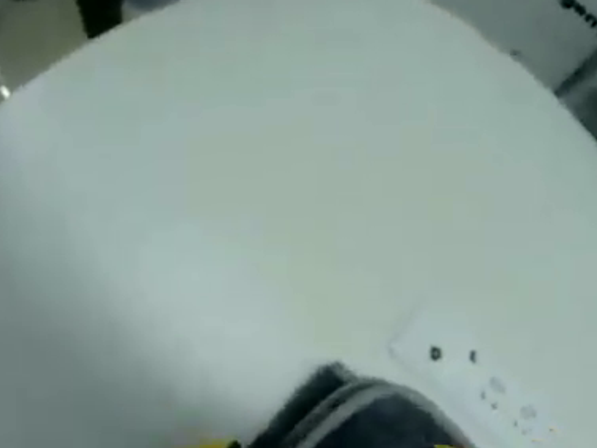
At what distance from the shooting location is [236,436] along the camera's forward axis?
6.24 inches

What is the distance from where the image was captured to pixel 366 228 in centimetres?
23.9

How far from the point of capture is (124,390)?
160 millimetres

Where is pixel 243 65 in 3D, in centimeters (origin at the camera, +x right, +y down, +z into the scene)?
(-5.6, -16.0, 30.6)

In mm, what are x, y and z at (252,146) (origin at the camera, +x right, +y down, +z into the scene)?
(-36, -61, 256)

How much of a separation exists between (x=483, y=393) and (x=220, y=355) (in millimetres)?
187

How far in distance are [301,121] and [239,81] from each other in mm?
75

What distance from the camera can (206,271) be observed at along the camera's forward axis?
20.3 centimetres

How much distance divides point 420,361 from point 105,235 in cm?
23.0

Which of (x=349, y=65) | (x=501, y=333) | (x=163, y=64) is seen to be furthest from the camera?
(x=349, y=65)

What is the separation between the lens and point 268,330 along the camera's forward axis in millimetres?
192

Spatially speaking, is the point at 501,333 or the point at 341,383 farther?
the point at 501,333

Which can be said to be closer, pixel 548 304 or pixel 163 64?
pixel 548 304

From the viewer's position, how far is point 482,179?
294mm

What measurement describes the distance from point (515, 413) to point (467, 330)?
0.08 metres

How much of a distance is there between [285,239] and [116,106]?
0.20m

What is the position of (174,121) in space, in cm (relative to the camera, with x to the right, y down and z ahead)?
(-10.2, -8.9, 25.8)

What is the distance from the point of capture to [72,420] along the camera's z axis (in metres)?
0.14

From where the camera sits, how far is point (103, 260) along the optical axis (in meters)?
0.20

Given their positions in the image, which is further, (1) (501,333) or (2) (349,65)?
(2) (349,65)

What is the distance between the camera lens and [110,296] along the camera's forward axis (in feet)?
0.61

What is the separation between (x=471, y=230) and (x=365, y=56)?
0.766ft

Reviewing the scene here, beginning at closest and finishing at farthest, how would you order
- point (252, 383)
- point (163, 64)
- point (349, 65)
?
point (252, 383) < point (163, 64) < point (349, 65)
